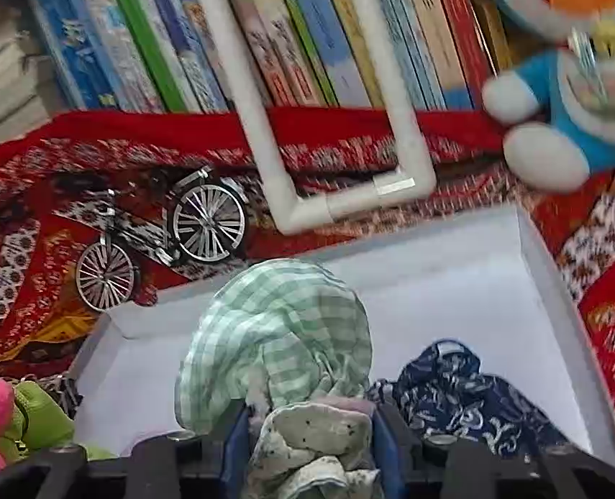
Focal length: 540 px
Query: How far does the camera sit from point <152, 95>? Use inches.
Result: 17.4 inches
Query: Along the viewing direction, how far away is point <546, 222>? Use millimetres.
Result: 329 millimetres
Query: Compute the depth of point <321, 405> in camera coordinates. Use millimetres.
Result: 131 millimetres
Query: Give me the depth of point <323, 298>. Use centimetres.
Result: 15.0 centimetres
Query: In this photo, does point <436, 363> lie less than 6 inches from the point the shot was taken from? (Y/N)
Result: N
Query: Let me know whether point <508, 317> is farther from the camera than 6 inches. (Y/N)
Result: Y
